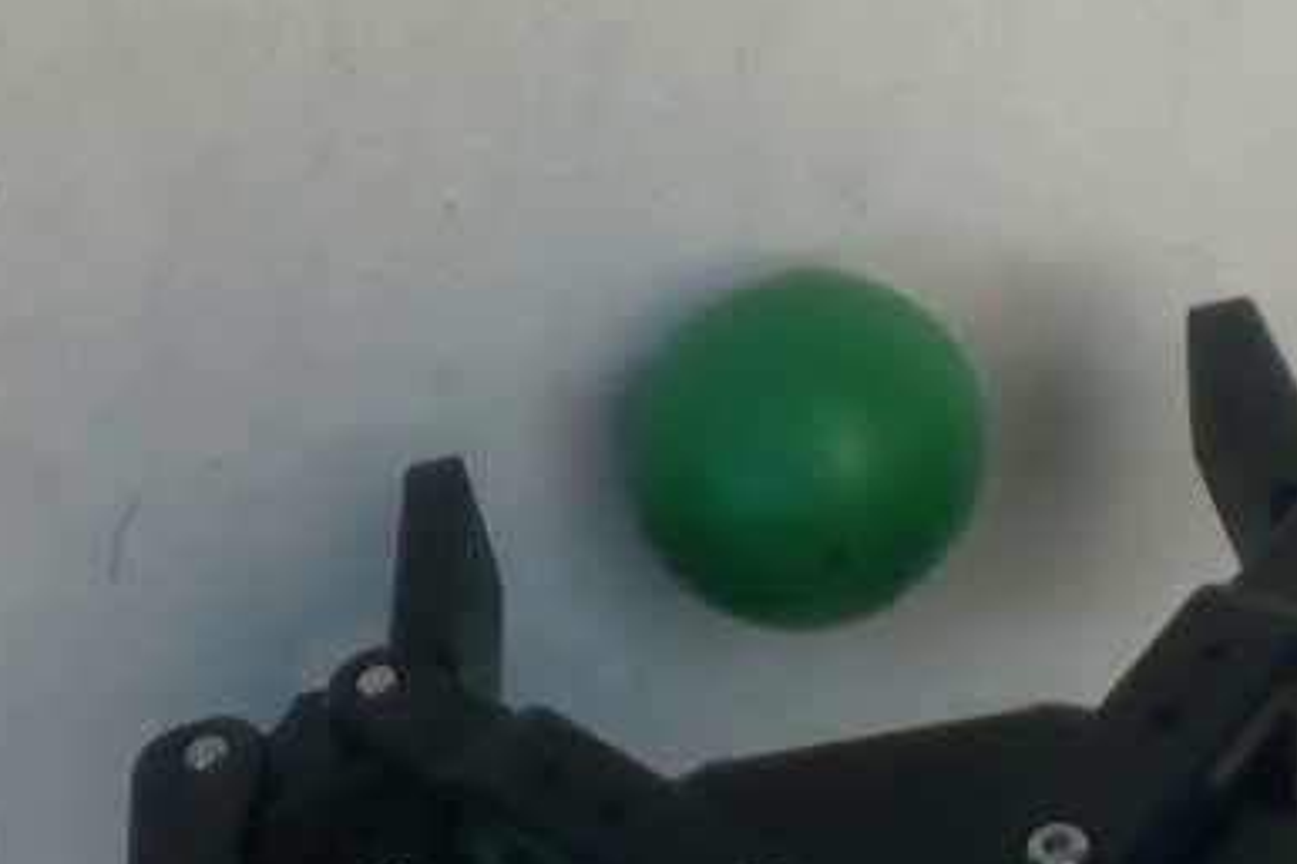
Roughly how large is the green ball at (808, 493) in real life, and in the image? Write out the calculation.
True span ≈ 4.2 cm
Edges: (808, 273), (808, 626)
Span in pixels = 626 - 273 = 353 px
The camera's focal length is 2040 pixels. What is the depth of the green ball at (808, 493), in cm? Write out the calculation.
Depth = focal length × true span / span in pixels = 2040 × 4.2 / 353 = 24.3 cm
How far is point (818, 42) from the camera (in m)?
0.243
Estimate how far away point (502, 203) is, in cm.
25.3
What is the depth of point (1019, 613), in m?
0.293
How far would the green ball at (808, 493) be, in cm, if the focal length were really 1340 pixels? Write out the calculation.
Depth = focal length × true span / span in pixels = 1340 × 4.2 / 353 = 15.9 cm
